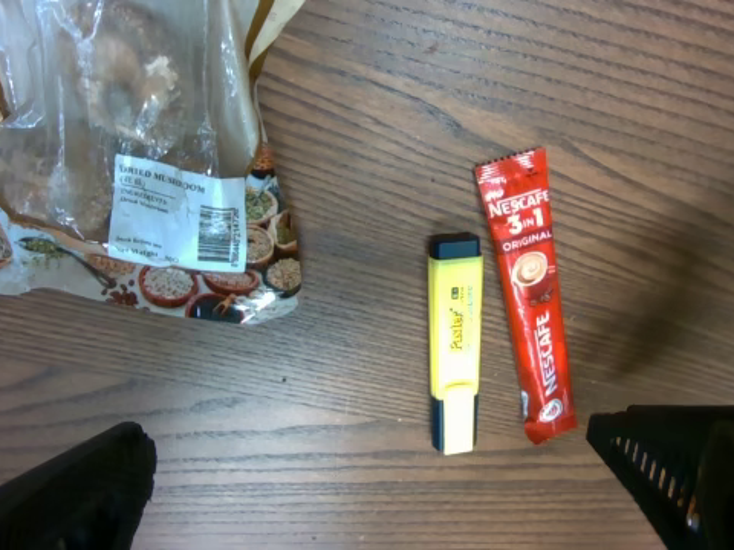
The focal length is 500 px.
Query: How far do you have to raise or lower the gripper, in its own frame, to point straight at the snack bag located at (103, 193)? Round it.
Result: It's 2 cm up.
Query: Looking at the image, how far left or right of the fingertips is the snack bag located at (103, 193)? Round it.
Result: It comes to 11 cm to the left.
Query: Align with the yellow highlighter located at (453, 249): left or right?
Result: It's right for the yellow highlighter located at (453, 249).
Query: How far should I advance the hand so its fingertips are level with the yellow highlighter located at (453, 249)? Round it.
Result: 14 cm forward.
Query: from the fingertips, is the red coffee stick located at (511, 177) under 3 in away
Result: Nope
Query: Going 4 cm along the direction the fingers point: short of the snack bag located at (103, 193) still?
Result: Yep
